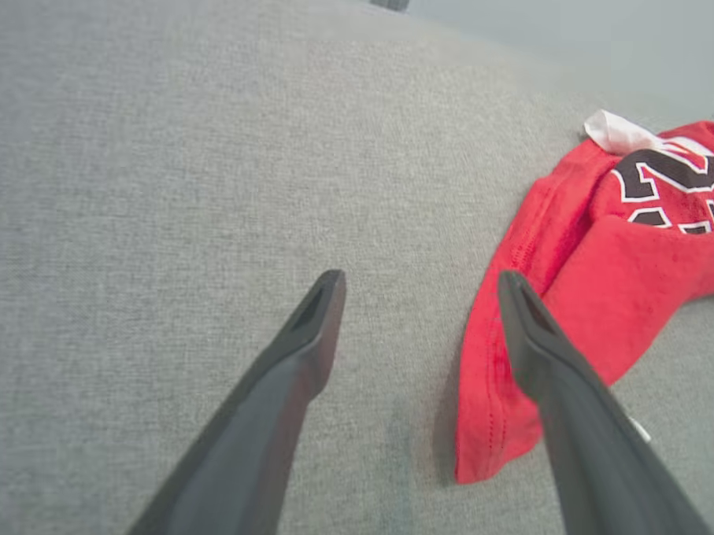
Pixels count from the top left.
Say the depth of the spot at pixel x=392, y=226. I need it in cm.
20.7 cm
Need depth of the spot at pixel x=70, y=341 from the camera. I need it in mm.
150 mm
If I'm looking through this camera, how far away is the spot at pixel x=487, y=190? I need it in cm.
23.9 cm
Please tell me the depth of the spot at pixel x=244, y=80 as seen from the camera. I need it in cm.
23.8 cm
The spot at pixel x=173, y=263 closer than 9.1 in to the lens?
yes
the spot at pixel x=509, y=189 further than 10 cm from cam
yes
